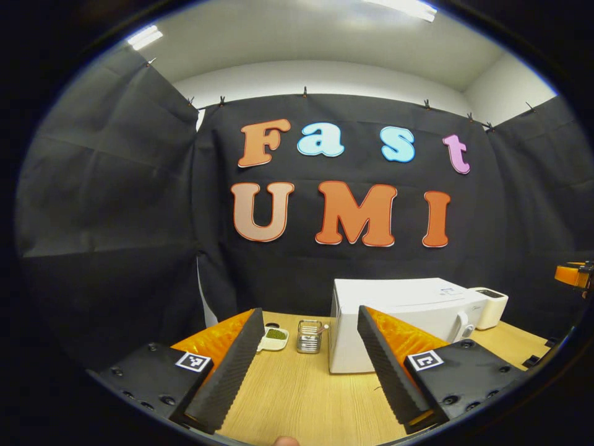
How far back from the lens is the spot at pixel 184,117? approx. 90.3 centimetres
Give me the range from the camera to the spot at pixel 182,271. approx. 84.8 centimetres
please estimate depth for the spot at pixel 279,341 approx. 56.4 centimetres
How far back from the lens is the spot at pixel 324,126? approx. 93.3 centimetres
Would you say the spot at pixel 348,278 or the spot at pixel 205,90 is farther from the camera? the spot at pixel 205,90
